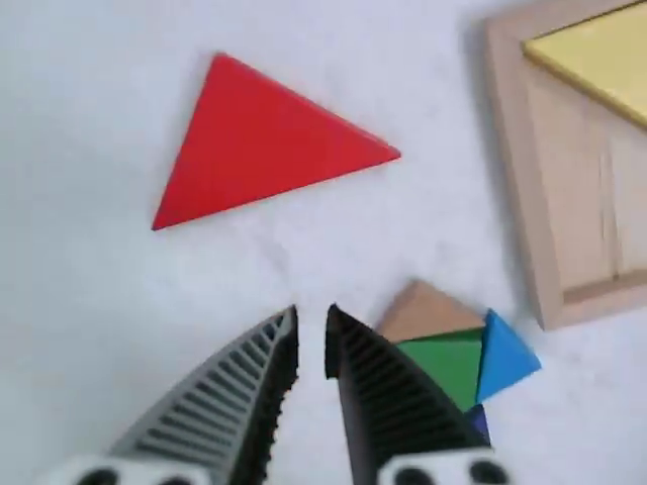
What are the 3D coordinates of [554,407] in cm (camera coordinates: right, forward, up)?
(12.0, 23.8, -8.6)

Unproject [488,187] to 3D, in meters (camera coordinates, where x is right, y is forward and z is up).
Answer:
(0.065, 0.180, 0.022)

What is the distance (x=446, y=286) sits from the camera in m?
0.199

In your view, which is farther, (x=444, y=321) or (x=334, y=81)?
(x=444, y=321)

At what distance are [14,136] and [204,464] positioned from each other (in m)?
0.137

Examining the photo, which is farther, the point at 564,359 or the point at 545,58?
the point at 564,359

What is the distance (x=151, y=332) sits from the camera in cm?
19.7

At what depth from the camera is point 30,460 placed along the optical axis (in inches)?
8.97

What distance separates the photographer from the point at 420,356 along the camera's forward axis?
0.201 metres

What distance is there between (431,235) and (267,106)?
8.3cm

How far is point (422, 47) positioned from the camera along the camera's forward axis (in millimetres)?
155

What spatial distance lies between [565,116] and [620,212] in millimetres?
51

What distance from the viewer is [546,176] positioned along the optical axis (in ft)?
0.585

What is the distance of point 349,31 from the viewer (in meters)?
0.150

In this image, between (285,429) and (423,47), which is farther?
(285,429)

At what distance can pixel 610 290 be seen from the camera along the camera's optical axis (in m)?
0.203

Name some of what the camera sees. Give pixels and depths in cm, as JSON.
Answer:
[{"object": "red triangle", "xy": [257, 148], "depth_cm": 16.4}]

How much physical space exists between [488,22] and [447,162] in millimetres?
48
